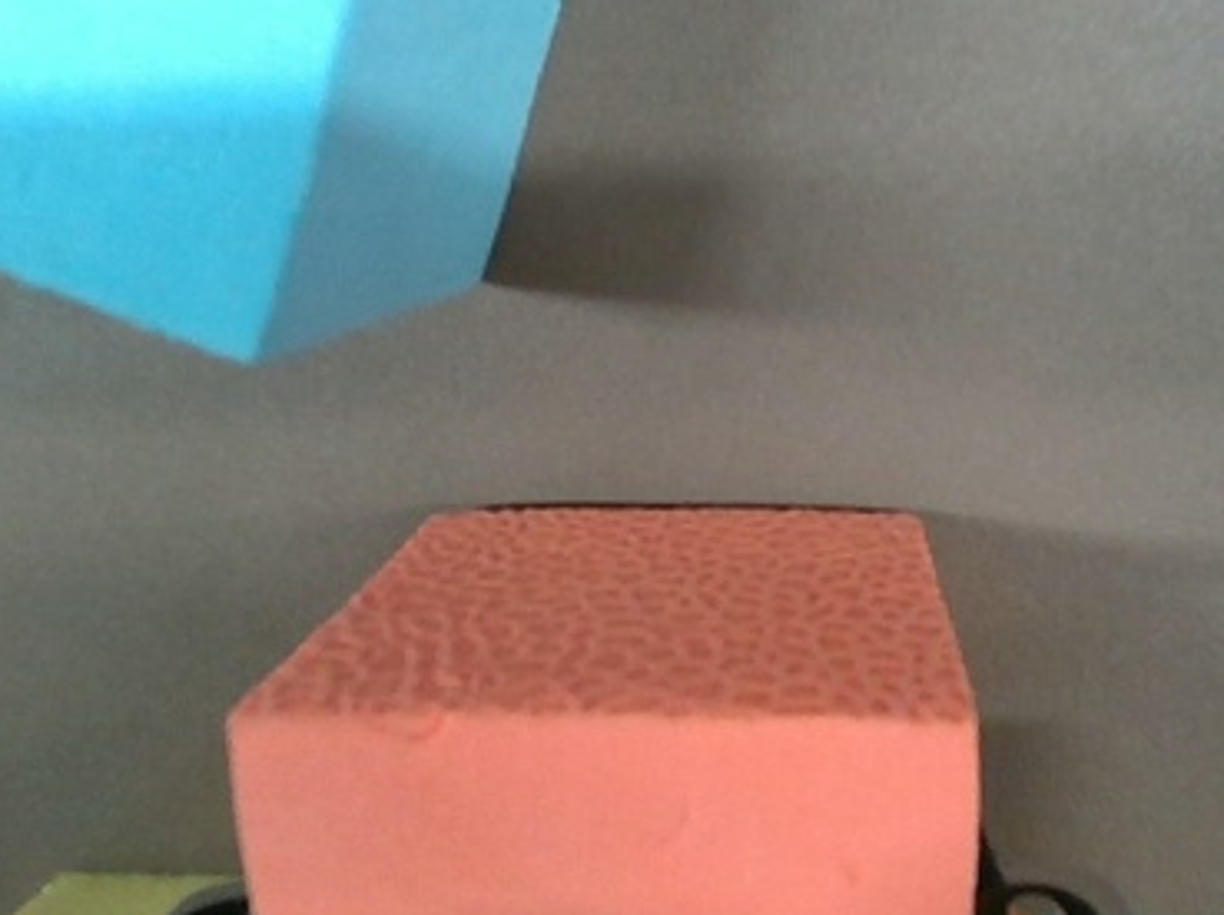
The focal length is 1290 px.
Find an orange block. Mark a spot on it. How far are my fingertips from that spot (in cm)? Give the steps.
Where the fingertips would meet: pixel (673, 787), depth ≈ 16.4 cm
Orange block: pixel (635, 737), depth ≈ 9.9 cm
Forward = object depth − fingertip depth = 9.9 − 16.4 = -6.5 cm
Right of the fingertips ≈ 0.1 cm
Down from the fingertips ≈ -2.7 cm
Distance = √(forward² + right² + down²) = √((-6.5)² + 0.1² + (-2.7)²) = 7.0 cm
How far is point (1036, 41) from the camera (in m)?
0.149
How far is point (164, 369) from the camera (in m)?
0.166
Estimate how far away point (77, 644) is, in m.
0.174
